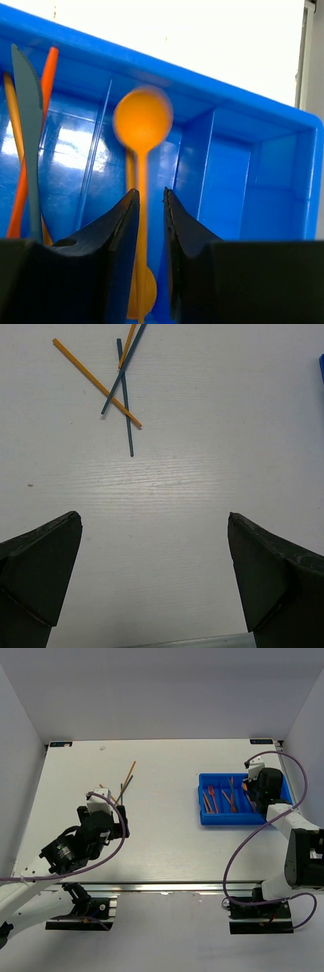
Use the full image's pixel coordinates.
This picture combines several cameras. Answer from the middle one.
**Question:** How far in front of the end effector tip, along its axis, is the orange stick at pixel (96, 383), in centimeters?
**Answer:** About 27.8 centimeters, forward only.

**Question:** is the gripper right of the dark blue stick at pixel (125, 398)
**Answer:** yep

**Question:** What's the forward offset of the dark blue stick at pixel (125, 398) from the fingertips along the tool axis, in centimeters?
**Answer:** Approximately 26.3 centimeters.

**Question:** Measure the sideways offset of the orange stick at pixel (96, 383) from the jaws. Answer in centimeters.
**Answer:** My estimate is 9.4 centimeters to the left.

